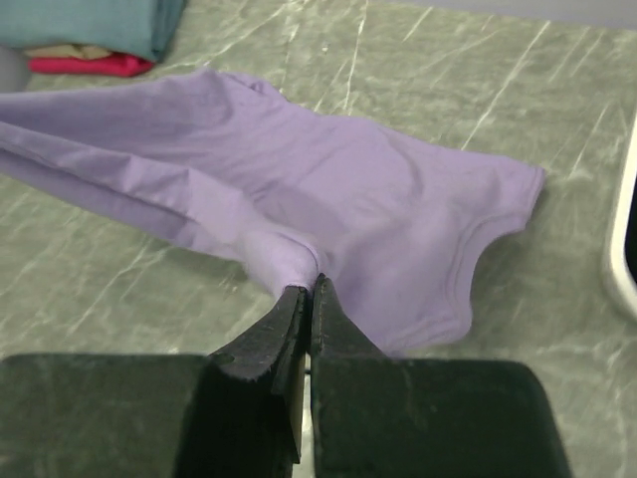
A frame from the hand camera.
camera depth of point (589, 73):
45.9 centimetres.
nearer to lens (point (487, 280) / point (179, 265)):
Point (487, 280).
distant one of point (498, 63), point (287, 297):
Point (498, 63).
